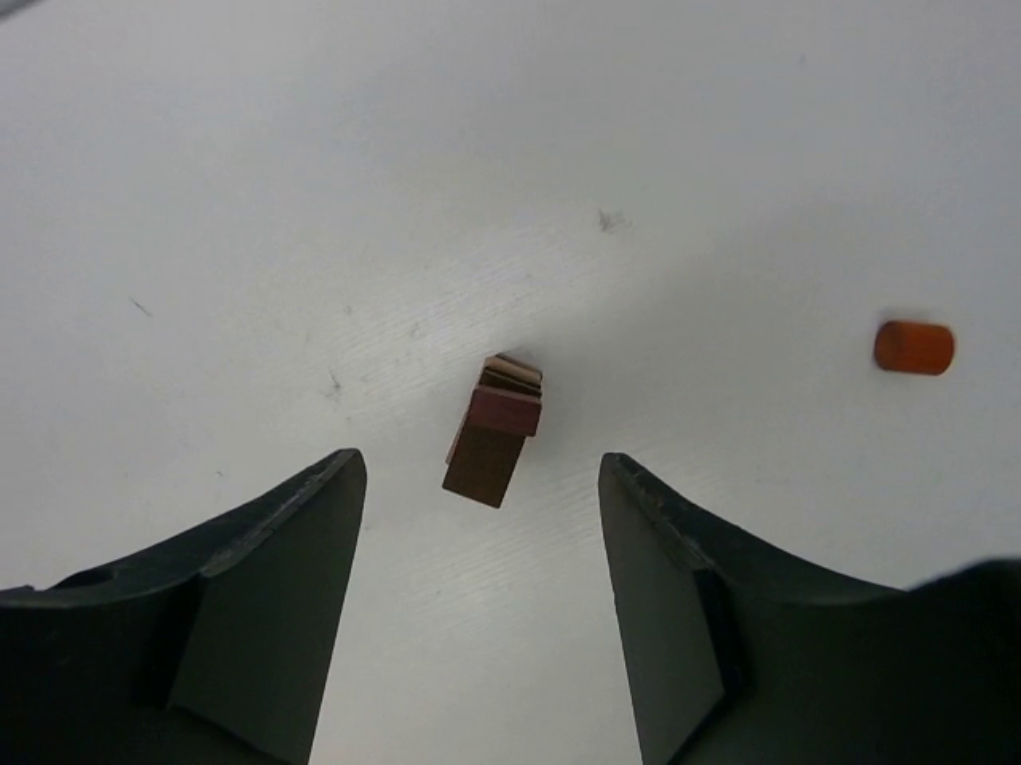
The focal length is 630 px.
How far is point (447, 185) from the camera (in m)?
0.370
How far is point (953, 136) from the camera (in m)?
0.351
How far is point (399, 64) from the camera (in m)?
0.365
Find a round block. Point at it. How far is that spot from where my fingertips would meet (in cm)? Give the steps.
Where the fingertips would meet: at (481, 463), depth ≈ 14.9 cm
Round block: at (910, 346), depth ≈ 33.7 cm
Ahead = object depth − fingertip depth = 33.7 − 14.9 = 18.8 cm
Right of the fingertips ≈ 22.7 cm
Down from the fingertips ≈ -4.2 cm
Total distance = √(ahead² + right² + down²) = √(18.8² + 22.7² + (-4.2)²) = 29.8 cm
